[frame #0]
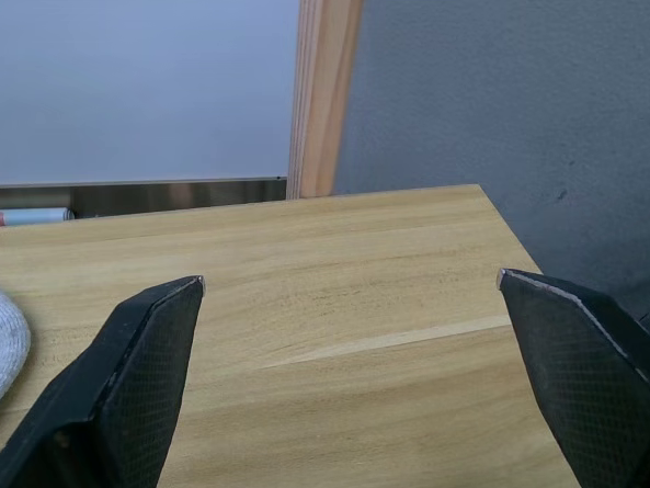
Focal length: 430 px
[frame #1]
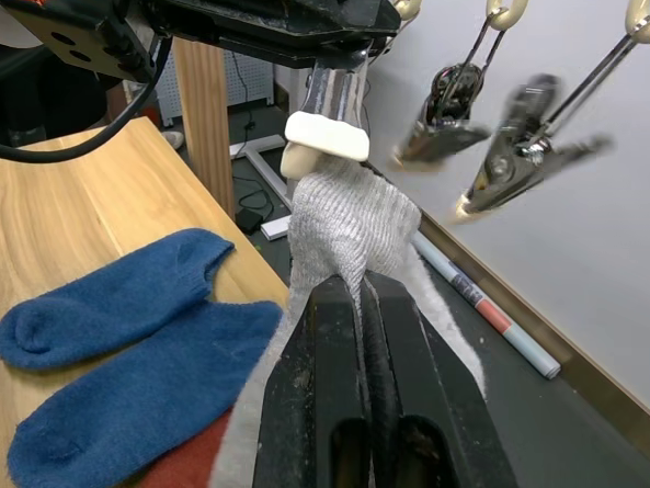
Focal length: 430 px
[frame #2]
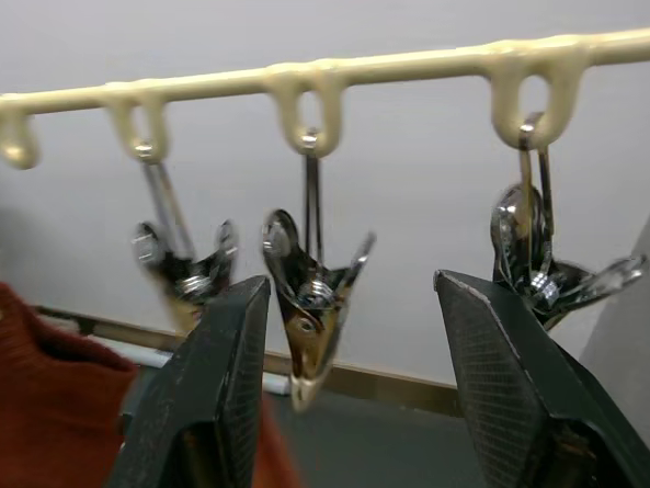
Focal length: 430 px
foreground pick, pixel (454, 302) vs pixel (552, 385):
pixel (552, 385)
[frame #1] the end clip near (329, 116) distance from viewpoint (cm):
11.6
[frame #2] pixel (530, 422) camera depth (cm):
6.4
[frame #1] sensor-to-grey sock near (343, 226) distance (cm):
10.7
